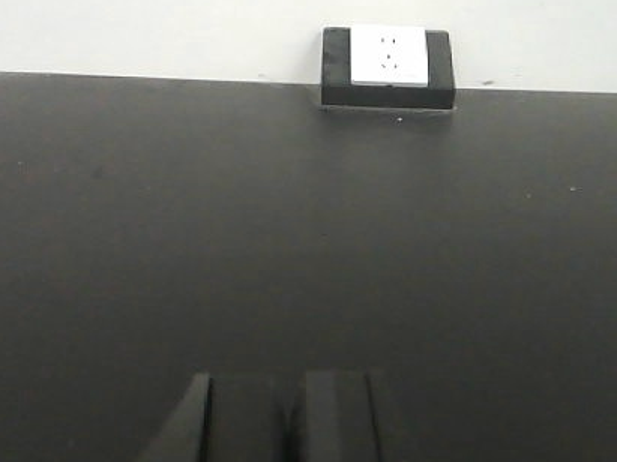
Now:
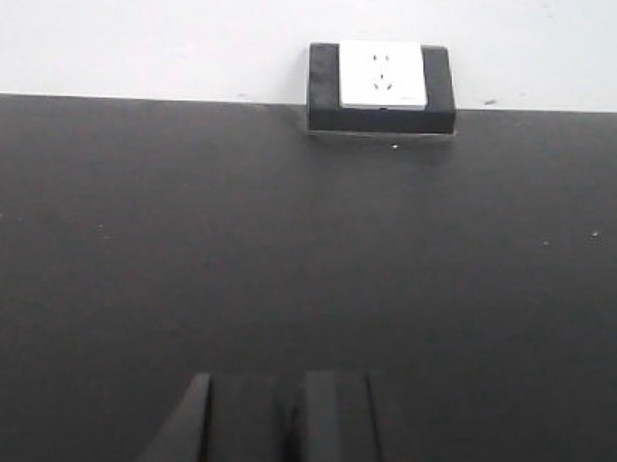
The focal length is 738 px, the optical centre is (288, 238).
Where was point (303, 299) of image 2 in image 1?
[315, 237]
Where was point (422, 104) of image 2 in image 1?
[425, 82]
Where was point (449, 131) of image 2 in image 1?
[449, 106]
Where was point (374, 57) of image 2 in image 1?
[382, 40]
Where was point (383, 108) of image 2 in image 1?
[389, 85]
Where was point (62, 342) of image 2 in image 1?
[114, 265]
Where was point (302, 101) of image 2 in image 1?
[316, 80]
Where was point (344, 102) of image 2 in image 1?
[354, 80]
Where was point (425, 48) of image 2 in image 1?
[428, 32]
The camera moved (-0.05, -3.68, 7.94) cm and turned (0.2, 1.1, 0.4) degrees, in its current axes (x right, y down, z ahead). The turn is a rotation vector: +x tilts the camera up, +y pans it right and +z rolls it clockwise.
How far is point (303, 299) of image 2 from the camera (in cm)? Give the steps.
Same point in image 1: (315, 237)
Lens distortion: small
Corrected for the turn = (315, 237) rotated by (-0.2, -1.1, -0.4) degrees = (301, 239)
Disparity in y = 239 - 299 = -60 px
Pixels from centre = 239 - 238 = 1 px
Depth = (focal length * move down - pixels from centre * move ahead) / disparity = (738 * (-3.68) - 1 * 7.94) / (-60) = (-2715.84 - 7.94) / (-60) = -2723.78 / (-60) = 45.4 cm
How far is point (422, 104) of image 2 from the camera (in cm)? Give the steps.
Same point in image 1: (425, 82)
Lens distortion: small
Corrected for the turn = (425, 82) rotated by (-0.2, -1.1, -0.4) degrees = (409, 84)
Disparity in y = 84 - 104 = -20 px
Pixels from centre = 84 - 238 = -154 px
Depth = (focal length * move down - pixels from centre * move ahead) / disparity = (738 * (-3.68) - (-154) * 7.94) / (-20) = (-2715.84 - (-1222.76)) / (-20) = -1493.08 / (-20) = 74.7 cm
